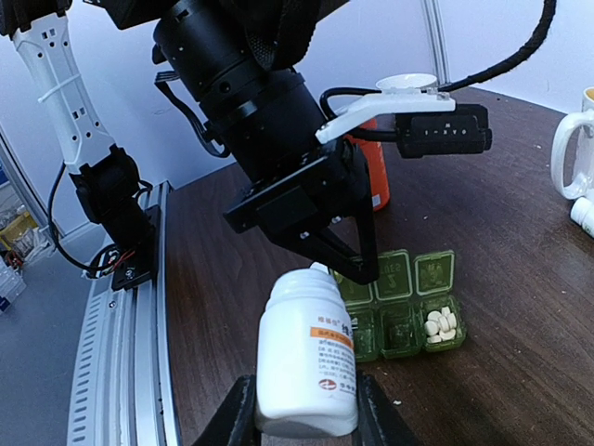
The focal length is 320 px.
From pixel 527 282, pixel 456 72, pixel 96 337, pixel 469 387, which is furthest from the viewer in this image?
pixel 456 72

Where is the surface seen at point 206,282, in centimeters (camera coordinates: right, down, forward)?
(-10.3, 6.7, 32.6)

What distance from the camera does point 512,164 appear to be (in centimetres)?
34.1

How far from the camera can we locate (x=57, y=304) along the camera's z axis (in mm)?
364

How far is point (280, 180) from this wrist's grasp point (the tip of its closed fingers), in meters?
0.092

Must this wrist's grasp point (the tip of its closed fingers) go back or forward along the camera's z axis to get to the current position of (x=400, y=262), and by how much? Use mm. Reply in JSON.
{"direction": "forward", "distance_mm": 104}

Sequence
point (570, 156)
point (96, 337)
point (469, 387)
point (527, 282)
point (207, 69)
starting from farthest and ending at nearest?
point (570, 156)
point (96, 337)
point (527, 282)
point (469, 387)
point (207, 69)

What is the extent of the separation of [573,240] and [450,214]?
135 millimetres

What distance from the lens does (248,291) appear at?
0.987ft

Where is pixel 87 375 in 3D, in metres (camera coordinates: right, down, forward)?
(-0.222, 0.161, 0.247)

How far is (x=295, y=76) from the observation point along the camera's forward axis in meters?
0.162

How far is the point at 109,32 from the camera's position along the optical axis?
0.435m

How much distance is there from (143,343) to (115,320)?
65 mm

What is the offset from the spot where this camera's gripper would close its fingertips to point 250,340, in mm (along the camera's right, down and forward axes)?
(-45, 47, 159)

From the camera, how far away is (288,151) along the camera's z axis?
0.158 m

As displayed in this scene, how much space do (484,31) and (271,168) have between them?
2.222 feet

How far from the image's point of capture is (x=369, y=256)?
19.2 centimetres

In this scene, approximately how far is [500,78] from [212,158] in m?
0.660

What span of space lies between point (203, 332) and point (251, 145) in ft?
0.633

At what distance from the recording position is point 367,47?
2.069 ft

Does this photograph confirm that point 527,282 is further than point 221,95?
Yes

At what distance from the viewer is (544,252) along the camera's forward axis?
227 mm

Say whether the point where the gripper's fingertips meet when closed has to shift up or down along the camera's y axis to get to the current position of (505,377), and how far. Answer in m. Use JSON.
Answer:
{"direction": "down", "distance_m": 0.050}

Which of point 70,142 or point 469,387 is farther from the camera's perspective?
point 70,142

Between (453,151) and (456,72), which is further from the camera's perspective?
(456,72)

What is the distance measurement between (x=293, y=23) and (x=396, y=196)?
27.2 centimetres

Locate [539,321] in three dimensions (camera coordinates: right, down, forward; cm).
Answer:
(17.8, 7.6, 18.1)
